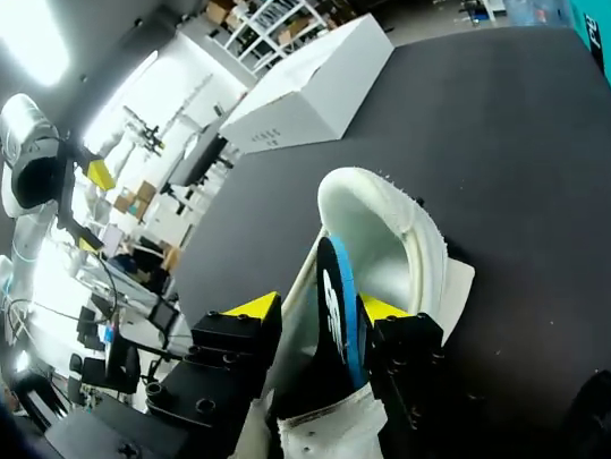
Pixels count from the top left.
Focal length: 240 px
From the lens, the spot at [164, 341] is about 147.3 cm away.
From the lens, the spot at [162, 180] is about 282.6 cm away.
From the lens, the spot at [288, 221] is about 33.1 cm away.
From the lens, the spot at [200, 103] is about 386.3 cm away.
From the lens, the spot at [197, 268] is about 48.5 cm away.
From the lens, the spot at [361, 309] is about 9.9 cm away.
